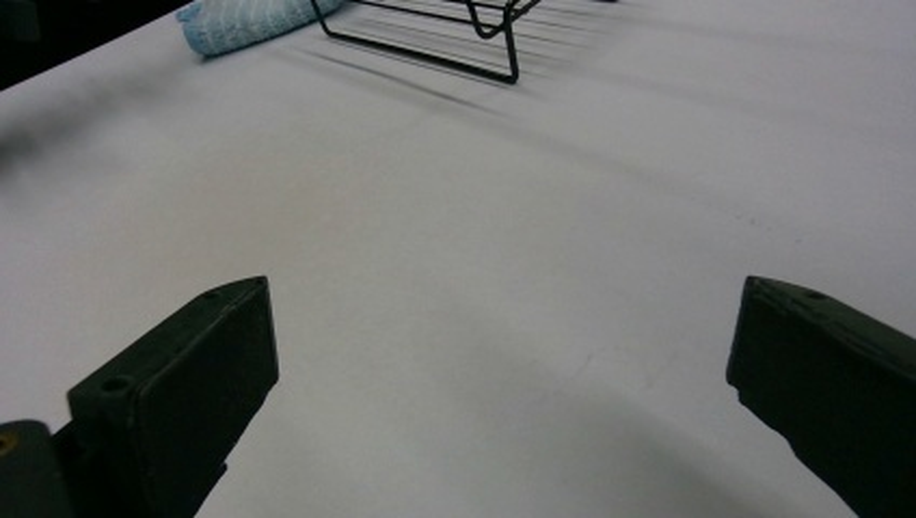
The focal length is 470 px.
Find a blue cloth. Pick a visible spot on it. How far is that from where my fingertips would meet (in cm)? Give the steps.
Where the fingertips would meet: pixel (494, 285), depth ≈ 11.2 cm
Blue cloth: pixel (223, 24), depth ≈ 38.4 cm
Ahead = object depth − fingertip depth = 38.4 − 11.2 = 27.2 cm
Right of the fingertips ≈ -20.1 cm
Down from the fingertips ≈ -19.9 cm
Straight-line distance = √(ahead² + right² + down²) = √(27.2² + (-20.1)² + (-19.9)²) = 39.2 cm
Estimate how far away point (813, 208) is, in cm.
16.5
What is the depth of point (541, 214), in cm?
19.2
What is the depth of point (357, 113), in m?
0.283
